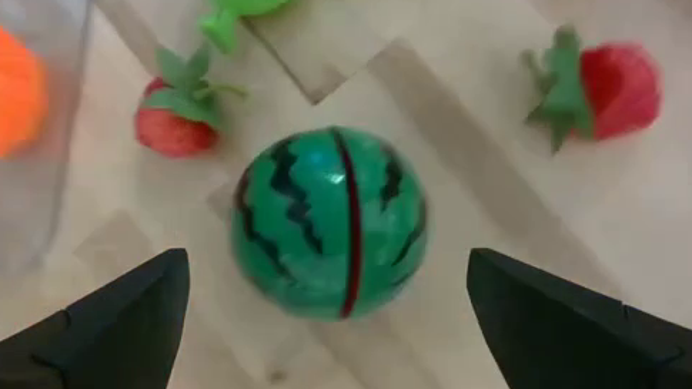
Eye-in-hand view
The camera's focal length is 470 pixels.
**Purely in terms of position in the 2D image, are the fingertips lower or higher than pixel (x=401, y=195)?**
Lower.

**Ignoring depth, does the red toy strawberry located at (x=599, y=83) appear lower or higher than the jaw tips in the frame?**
Higher.

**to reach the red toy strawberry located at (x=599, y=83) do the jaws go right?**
Yes.

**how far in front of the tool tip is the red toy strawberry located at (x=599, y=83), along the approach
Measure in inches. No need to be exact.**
2 inches.

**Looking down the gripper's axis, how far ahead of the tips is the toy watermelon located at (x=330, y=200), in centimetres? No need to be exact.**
2 centimetres.

